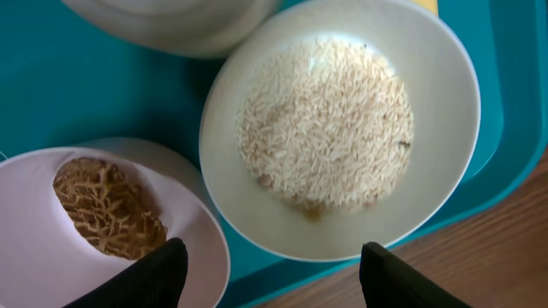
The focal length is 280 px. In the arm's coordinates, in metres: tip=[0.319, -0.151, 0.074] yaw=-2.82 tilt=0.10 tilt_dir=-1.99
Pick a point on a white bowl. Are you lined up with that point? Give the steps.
White bowl: at (390, 24)
Spot straight below the gripper: (266, 173)
Error right in the image: about 0.049 m
Error up in the image: about 0.073 m
Image right, in the arm's axes = (cos(yaw), sin(yaw)) = (cos(-2.82), sin(-2.82)) = (-0.949, -0.316)
Image up, in the arm's axes = (-sin(yaw), cos(yaw)) = (0.316, -0.949)
Move = error right * image right + error up * image up = 0.049 * (-0.949, -0.316) + 0.073 * (0.316, -0.949) = (-0.023, -0.085) m
Target = tip + move = (0.319, -0.151) + (-0.023, -0.085) = (0.296, -0.236) m
Length of the move = sqrt((-0.023)^2 + (-0.085)^2) = 0.088 m
Lined up (within 0.02 m)? 0.088 >= 0.02, so no
